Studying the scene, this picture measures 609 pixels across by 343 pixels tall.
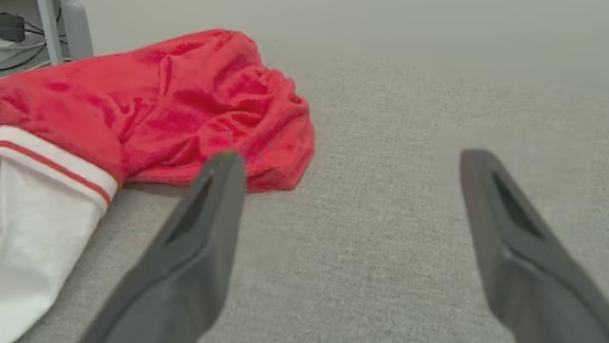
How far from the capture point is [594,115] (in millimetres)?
389

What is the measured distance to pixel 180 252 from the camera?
0.266 feet

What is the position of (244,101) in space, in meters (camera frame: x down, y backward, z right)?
(-0.045, -0.345, -0.037)

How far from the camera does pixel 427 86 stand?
1.423 ft

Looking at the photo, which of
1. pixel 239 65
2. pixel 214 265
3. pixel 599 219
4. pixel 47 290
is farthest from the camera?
pixel 239 65

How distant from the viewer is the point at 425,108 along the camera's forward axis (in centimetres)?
39.9

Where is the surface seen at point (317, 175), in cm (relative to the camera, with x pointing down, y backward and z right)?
(0.2, -32.4, 0.8)

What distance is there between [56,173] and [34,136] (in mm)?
19

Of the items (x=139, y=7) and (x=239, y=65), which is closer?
(x=239, y=65)

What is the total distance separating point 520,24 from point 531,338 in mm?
791

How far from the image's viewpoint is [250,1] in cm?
87.3

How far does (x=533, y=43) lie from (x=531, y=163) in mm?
522

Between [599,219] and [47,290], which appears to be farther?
[599,219]

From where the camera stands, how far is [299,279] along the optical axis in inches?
10.28

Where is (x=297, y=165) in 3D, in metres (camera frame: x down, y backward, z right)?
(-0.004, -0.321, -0.003)

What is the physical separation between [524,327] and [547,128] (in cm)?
33.5

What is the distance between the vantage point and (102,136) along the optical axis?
294 millimetres

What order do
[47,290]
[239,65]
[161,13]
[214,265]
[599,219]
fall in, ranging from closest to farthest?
[214,265] → [47,290] → [599,219] → [239,65] → [161,13]

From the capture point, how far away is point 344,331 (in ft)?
0.782

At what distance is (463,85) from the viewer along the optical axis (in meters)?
0.440

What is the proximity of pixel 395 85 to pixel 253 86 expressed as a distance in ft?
0.444

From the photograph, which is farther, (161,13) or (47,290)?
(161,13)

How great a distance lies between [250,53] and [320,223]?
15.4 centimetres
